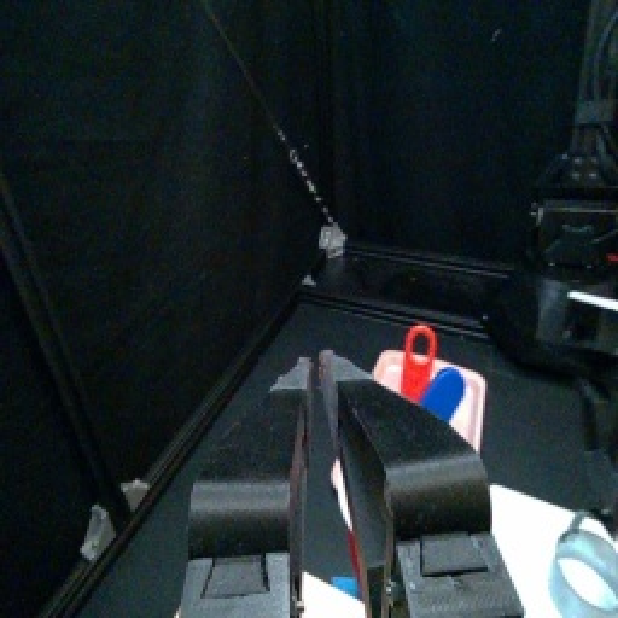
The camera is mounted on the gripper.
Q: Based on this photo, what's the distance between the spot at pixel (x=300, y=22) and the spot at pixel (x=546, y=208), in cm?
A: 45.2 cm
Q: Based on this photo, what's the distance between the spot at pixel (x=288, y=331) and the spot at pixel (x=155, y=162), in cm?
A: 31.9 cm
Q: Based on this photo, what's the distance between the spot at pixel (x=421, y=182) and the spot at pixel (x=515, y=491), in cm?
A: 49.2 cm
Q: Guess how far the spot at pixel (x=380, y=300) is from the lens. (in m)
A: 0.680 m
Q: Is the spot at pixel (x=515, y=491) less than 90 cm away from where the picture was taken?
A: yes
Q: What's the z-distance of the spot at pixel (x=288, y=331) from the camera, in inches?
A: 25.9 in
